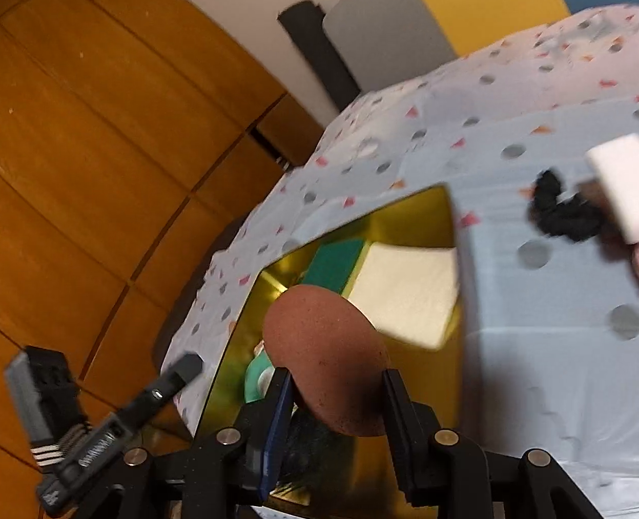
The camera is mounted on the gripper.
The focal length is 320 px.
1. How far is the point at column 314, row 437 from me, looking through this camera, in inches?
Approx. 9.4 in
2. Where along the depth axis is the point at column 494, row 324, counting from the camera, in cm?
Approx. 20.3 cm
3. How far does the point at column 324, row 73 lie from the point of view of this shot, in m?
Approx. 1.089 m
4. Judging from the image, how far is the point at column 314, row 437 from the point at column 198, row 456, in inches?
Approx. 8.1 in
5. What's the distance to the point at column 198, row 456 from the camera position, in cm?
Approx. 6.1 cm
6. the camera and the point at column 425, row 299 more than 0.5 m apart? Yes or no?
No
